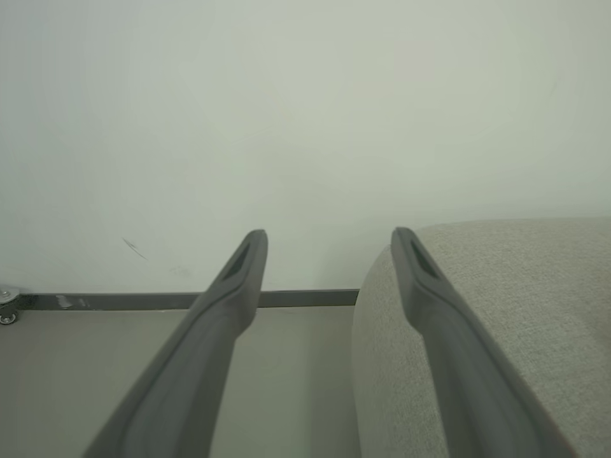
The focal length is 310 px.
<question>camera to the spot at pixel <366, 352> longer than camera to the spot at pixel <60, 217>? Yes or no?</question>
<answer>no</answer>
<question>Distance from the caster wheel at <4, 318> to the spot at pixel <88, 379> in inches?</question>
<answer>12.7</answer>
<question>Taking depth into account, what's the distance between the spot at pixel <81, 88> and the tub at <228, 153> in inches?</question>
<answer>can't see any tub</answer>
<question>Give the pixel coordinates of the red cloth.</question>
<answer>not in view</answer>
